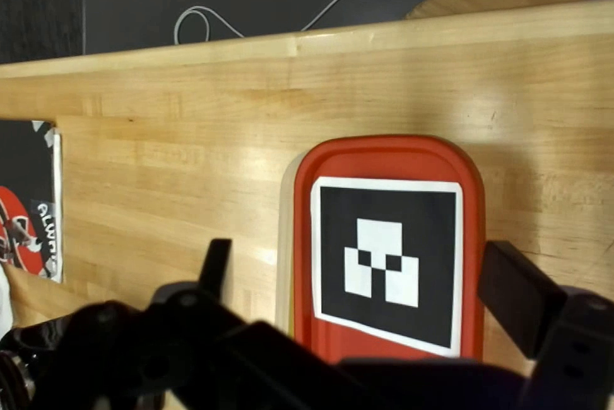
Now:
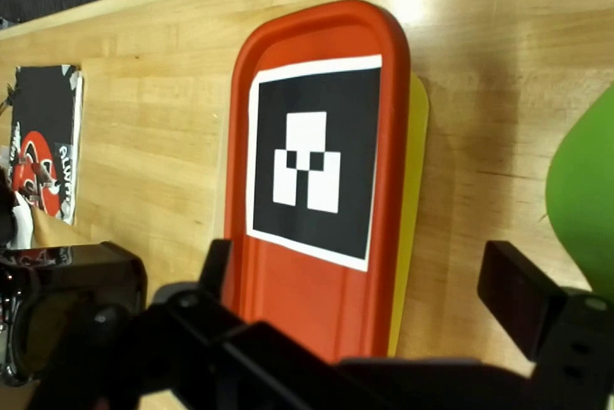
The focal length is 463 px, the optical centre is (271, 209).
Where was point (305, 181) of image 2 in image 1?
[382, 278]
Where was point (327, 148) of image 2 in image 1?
[404, 253]
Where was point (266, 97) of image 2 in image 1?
[330, 201]
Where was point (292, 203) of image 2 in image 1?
[367, 294]
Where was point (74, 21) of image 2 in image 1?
[43, 74]
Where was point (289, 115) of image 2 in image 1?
[360, 221]
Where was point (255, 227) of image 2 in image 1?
[325, 311]
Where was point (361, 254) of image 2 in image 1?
[447, 344]
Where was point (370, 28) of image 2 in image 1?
[445, 160]
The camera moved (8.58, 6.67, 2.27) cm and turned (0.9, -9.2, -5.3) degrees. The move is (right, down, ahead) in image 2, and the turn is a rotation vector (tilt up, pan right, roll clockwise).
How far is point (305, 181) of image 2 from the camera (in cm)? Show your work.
Same point in image 1: (382, 278)
Lens distortion: small
With the camera's turn undone = (382, 278) rotated by (-0.9, 9.2, 5.3) degrees = (457, 303)
Disparity in x = 457 − 305 = 152 px
Pixels from centre = 457 − 271 = 186 px
Depth = (focal length × move right − pixels from centre × move ahead) / disparity = (463 × 8.58 − 186 × 2.27) / 152 = (3972.54 − 422.22) / 152 = 3550.32 / 152 = 23.4 cm
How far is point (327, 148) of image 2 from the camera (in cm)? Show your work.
Same point in image 1: (404, 253)
Lens distortion: small
With the camera's turn undone = (404, 253) rotated by (-0.9, 9.2, 5.3) degrees = (484, 280)
Disparity in x = 484 − 327 = 157 px
Pixels from centre = 484 − 271 = 213 px
Depth = (focal length × move right − pixels from centre × move ahead) / disparity = (463 × 8.58 − 213 × 2.27) / 157 = (3972.54 − 483.51) / 157 = 3489.03 / 157 = 22.2 cm
